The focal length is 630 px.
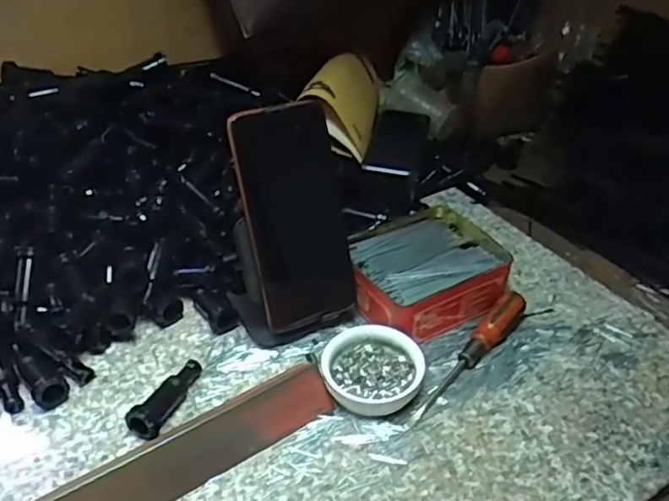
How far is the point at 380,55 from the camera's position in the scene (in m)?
0.865

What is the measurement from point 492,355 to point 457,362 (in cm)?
3.2

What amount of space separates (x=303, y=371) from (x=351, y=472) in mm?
80

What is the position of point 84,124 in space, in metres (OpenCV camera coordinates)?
(-0.228, -0.115, 0.570)

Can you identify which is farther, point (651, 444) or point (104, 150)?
point (104, 150)

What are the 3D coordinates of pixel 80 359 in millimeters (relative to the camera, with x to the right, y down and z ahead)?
(-198, 85, 488)

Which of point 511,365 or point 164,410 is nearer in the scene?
point 164,410

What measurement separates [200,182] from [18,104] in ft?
0.570

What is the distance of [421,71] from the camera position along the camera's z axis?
80.1 centimetres

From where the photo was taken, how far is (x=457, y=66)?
29.78 inches

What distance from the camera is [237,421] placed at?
422 millimetres

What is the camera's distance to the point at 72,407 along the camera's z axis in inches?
17.83

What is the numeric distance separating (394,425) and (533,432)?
98 millimetres

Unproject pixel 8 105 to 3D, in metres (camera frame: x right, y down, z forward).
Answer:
(-0.292, -0.130, 0.561)

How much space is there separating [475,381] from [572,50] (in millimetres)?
581

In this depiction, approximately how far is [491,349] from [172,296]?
0.868 ft

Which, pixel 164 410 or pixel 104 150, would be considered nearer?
pixel 164 410

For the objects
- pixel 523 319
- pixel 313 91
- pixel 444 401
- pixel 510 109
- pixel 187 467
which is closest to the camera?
pixel 187 467

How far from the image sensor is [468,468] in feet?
1.364

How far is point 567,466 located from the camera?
0.418m

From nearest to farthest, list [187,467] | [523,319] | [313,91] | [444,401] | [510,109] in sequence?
[187,467], [444,401], [523,319], [313,91], [510,109]

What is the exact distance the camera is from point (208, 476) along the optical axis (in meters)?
0.408

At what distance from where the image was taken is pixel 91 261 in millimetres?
536
